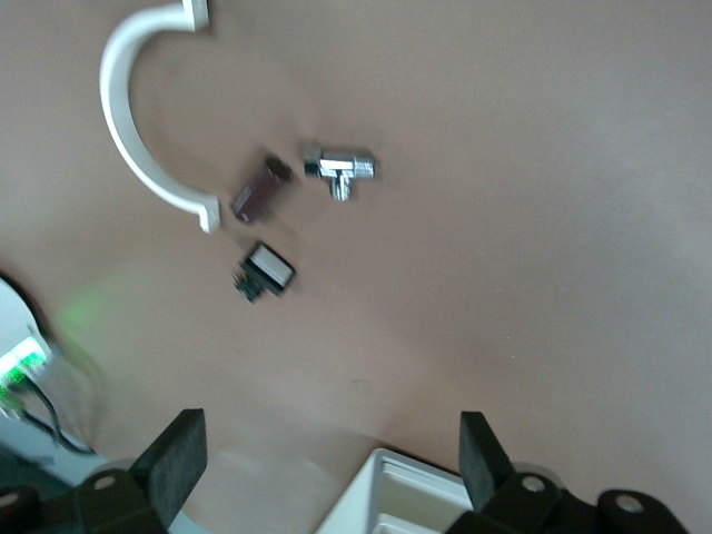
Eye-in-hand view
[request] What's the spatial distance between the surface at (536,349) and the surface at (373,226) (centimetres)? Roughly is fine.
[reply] 21 cm
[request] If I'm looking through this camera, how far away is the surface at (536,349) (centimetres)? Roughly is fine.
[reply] 44 cm
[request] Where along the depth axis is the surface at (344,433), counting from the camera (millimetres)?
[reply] 565 mm
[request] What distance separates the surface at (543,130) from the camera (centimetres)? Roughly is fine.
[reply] 33 cm
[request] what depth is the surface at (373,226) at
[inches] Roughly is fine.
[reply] 16 in
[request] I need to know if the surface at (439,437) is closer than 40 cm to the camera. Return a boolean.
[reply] false
